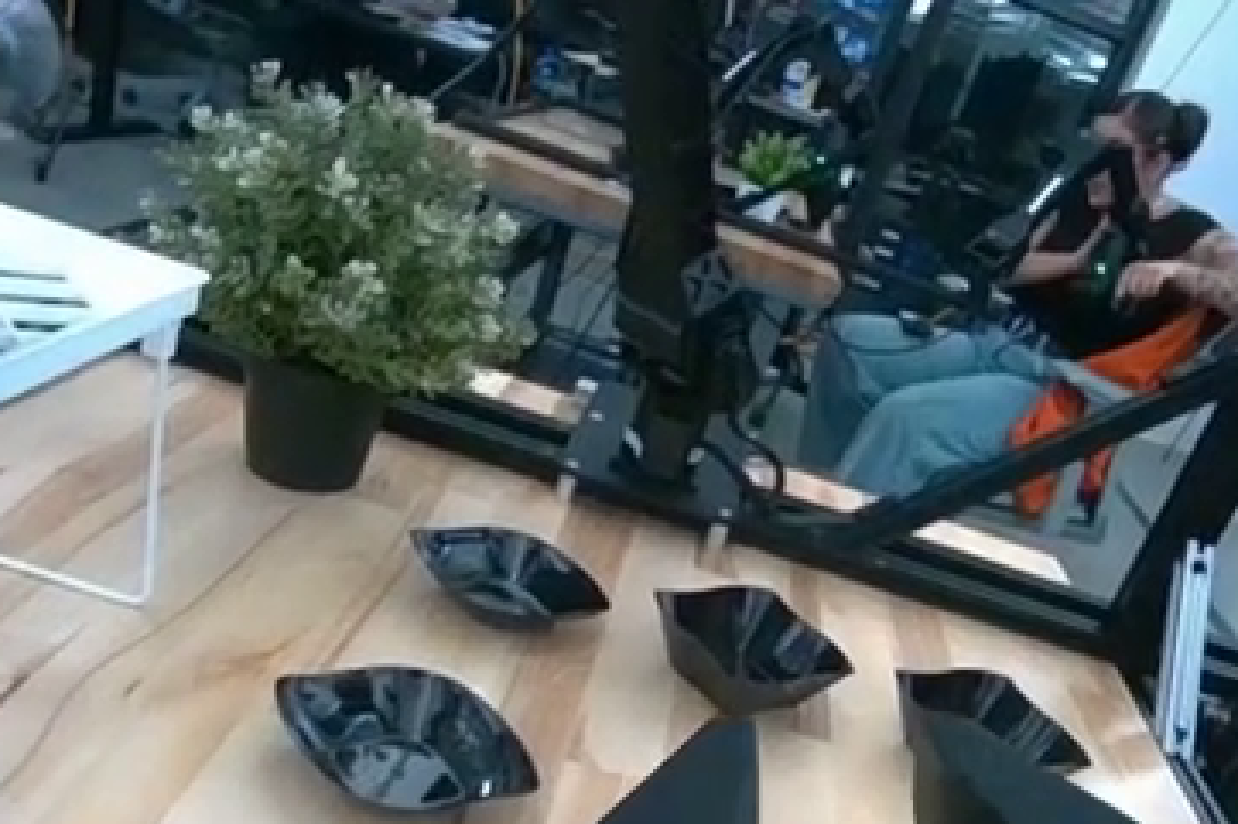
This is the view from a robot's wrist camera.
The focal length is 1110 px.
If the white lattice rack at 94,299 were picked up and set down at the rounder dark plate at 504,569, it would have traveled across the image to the right.
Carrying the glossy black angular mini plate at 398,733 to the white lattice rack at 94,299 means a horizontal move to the left in the frame.
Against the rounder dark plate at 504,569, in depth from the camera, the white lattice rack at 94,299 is closer.
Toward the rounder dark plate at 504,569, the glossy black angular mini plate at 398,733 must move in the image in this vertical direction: up.
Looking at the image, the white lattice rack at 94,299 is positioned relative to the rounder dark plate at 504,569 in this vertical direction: up.
